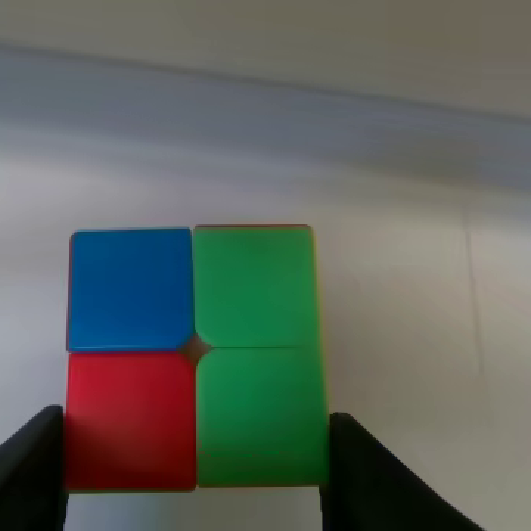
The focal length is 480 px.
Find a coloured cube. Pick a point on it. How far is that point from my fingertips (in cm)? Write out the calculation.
Where the fingertips would meet: pixel (198, 418), depth ≈ 9.9 cm
Coloured cube: pixel (132, 264), depth ≈ 9.1 cm
Ahead = object depth − fingertip depth = 9.1 − 9.9 = -0.8 cm
Right of the fingertips ≈ -1.2 cm
Down from the fingertips ≈ -3.2 cm
Distance = √(ahead² + right² + down²) = √((-0.8)² + (-1.2)² + (-3.2)²) = 3.5 cm
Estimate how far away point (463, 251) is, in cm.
19.5
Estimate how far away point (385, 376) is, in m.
0.170
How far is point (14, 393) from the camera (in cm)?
15.7
